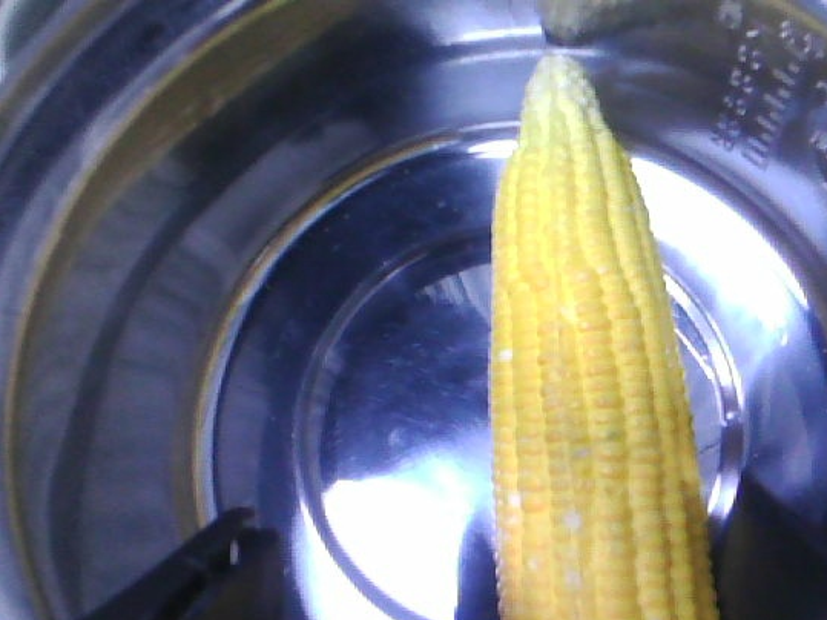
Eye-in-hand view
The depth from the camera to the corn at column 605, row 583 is twelve centimetres.
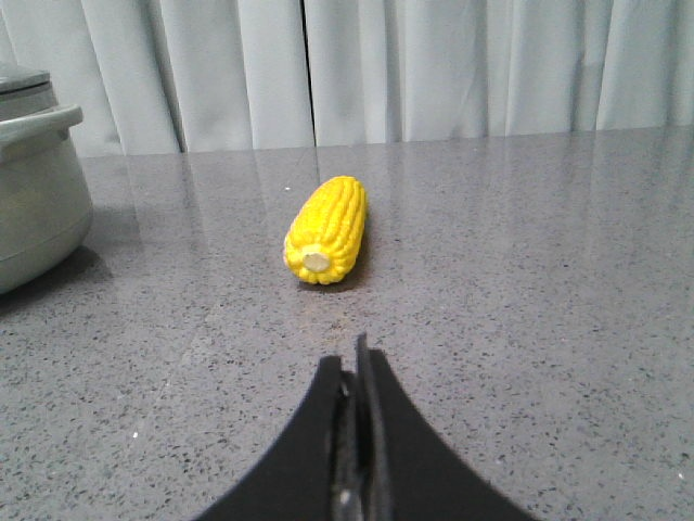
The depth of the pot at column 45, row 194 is thirty-seven centimetres.
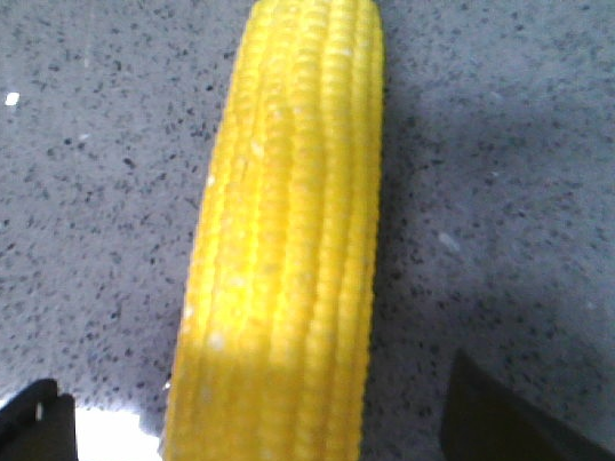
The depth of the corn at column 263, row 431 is thirteen centimetres.
